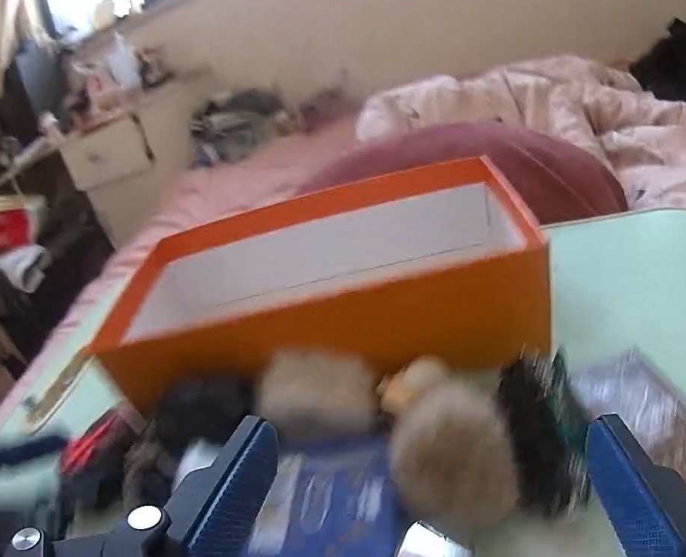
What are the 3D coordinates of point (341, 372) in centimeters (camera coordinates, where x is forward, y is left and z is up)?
(19.5, 0.1, -4.0)

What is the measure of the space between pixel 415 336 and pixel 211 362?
95 mm

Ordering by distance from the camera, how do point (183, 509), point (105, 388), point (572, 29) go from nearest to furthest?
point (183, 509) < point (105, 388) < point (572, 29)

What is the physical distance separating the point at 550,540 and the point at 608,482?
0.241ft

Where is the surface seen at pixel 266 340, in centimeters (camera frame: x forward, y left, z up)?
(20.4, 3.4, -2.7)

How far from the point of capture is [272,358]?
0.21m

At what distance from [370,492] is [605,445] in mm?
89

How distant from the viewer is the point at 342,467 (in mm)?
161

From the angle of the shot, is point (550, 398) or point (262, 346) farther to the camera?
point (262, 346)

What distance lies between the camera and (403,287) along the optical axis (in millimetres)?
190

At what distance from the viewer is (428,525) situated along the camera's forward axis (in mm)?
136

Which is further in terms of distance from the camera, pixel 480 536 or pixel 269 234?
pixel 269 234

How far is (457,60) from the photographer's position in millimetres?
1267

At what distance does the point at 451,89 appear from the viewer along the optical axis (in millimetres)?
698

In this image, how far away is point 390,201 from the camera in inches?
11.60

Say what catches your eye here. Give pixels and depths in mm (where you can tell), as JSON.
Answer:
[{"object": "furry ball", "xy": [453, 456], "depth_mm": 134}, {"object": "orange box", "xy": [342, 320]}, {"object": "red cushion", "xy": [473, 146]}, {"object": "blue box", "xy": [327, 508], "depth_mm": 148}]

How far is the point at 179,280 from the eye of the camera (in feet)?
1.07

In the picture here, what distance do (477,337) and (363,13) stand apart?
136.7cm
